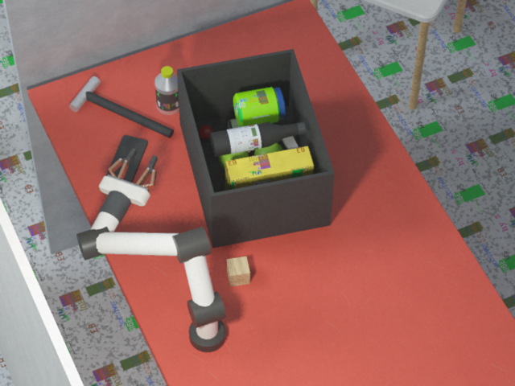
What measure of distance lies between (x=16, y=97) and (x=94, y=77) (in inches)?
44.30

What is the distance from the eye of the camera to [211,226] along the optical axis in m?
3.761

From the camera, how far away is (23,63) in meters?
4.070

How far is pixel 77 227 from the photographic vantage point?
15.594 feet

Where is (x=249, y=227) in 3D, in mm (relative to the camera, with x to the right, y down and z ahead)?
(-19, 85, 3789)

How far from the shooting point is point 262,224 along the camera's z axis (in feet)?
12.437

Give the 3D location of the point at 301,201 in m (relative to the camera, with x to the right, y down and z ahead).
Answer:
(0.106, 0.020, 3.748)

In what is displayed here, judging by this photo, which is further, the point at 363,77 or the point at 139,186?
the point at 363,77

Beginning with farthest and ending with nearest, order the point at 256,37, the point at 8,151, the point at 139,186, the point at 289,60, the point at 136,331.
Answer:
the point at 8,151 > the point at 136,331 > the point at 256,37 > the point at 289,60 > the point at 139,186

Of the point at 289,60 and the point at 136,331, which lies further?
the point at 136,331

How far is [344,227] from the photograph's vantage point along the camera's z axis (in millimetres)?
3863

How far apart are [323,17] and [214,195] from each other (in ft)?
6.137

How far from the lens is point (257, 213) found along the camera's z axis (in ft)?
12.291

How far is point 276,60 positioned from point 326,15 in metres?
1.507

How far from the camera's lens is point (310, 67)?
416.3 centimetres

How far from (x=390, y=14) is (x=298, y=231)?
1734 mm

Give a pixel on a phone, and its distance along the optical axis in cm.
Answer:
(123, 152), 398.2 cm

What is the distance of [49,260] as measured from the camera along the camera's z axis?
4792mm

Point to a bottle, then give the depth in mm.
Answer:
[166,92], 3988 mm
